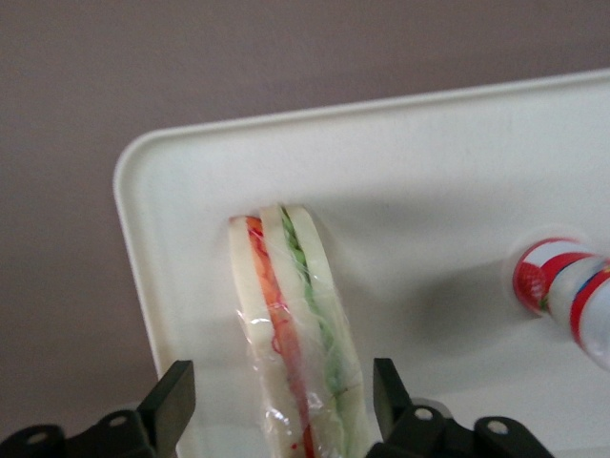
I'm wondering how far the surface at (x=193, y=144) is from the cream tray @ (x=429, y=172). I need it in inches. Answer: 5.5 inches
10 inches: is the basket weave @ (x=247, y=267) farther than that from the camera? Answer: I can't find the basket weave in this picture.
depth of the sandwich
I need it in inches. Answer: 6.7 inches
